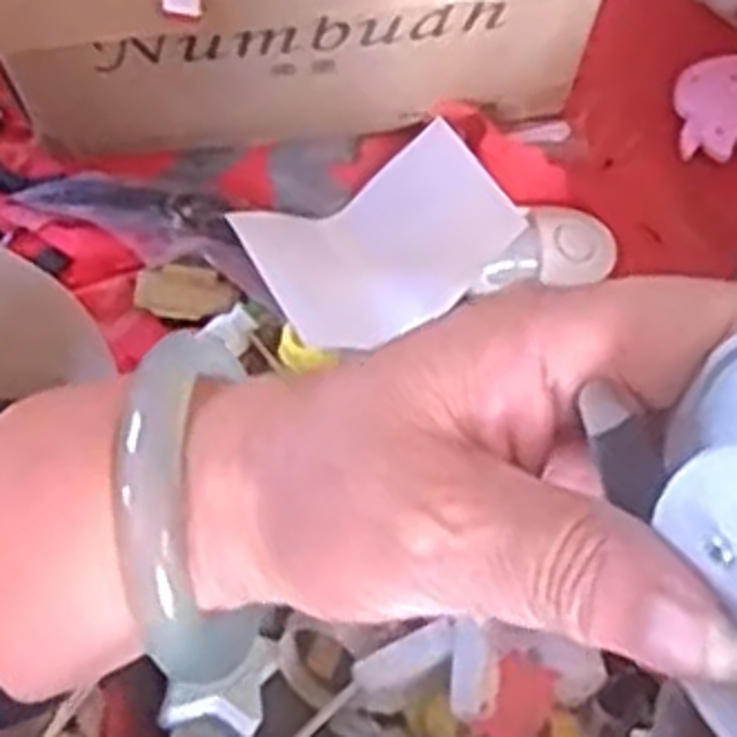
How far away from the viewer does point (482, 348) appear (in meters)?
0.241

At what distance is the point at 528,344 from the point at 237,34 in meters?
0.526

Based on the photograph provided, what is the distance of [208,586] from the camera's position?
27.6cm

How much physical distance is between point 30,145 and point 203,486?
2.223 feet

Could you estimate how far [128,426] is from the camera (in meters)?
0.281

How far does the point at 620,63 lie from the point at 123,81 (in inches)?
13.84

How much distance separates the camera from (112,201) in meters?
0.843

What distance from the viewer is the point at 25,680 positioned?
29.2 cm

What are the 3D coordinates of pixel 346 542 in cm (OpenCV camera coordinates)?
(-0.4, 3.0, 23.8)

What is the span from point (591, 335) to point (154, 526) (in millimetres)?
104

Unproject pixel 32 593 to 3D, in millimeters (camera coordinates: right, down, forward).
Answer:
(-70, 46, 284)

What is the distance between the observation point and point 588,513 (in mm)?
225

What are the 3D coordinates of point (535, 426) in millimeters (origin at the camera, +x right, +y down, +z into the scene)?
(30, 10, 242)

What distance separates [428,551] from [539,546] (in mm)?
19

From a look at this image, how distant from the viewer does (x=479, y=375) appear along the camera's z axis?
9.43 inches

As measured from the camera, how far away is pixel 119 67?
739mm

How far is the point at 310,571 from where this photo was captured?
24.6cm
